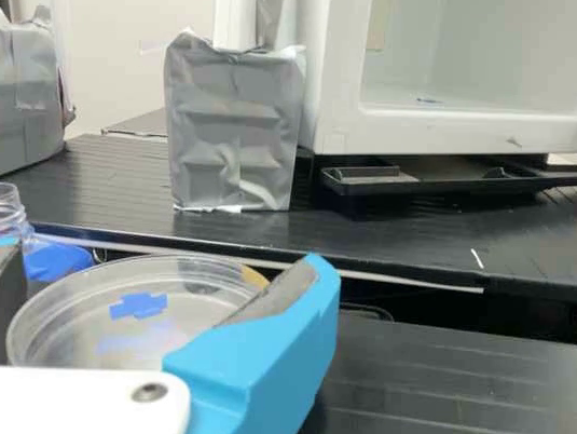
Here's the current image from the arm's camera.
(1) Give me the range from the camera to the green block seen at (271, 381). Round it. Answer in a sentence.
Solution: I can't tell, because I don't see any green block.
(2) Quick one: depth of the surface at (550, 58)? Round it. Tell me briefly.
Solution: Around 50 centimetres.
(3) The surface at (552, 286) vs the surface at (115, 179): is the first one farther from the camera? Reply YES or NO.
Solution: NO
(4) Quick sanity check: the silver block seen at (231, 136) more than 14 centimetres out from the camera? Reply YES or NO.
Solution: YES
